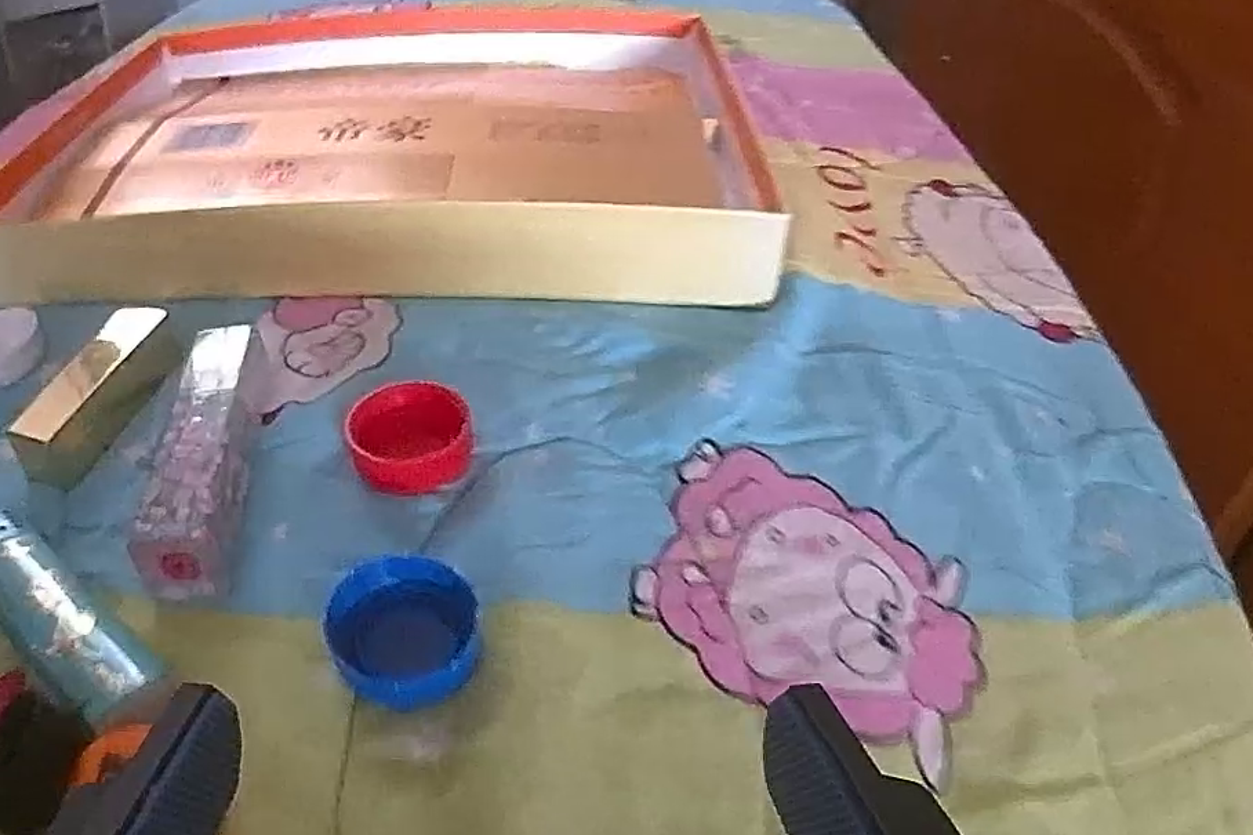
Scanning this photo from top to bottom, which do you reach first, the red cap seen at (405, 436) or the blue cap seen at (398, 617)?
Answer:
The red cap
Reading the photo row by row from the top, which of the red cap seen at (405, 436) or the blue cap seen at (398, 617) would you reach first?
Answer:
The red cap
If a marble started at the gold block seen at (106, 380) and rolled straight toward the right edge of the photo, would it cross the photo's centre line?
Answer:
Yes
Does the red cap seen at (405, 436) appear somewhere other than left of the photo's centre?
Answer:
No
Suppose the blue cap seen at (398, 617) gets carried past the gold block seen at (106, 380) to its far side. Would it go left or right across the image?
Answer:
Left
